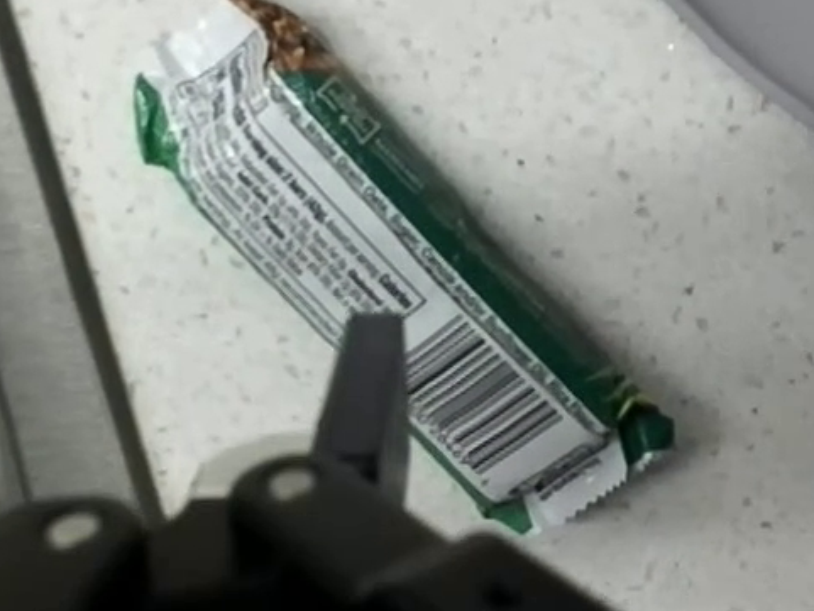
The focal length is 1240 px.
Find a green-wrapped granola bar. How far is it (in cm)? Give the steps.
Pixel: (327, 198)
Edge pixels: (172, 36), (605, 493)
Size in the image = sqrt((605 - 172)**2 + (493 - 36)**2) = 630 px
Physical size ~ 13.5 cm
Distance = focal length * physical size / size in the image = 1240 * 13.5 / 630 = 26.6 cm
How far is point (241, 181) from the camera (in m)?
0.248
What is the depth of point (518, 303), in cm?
25.2
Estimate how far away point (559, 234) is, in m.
0.267
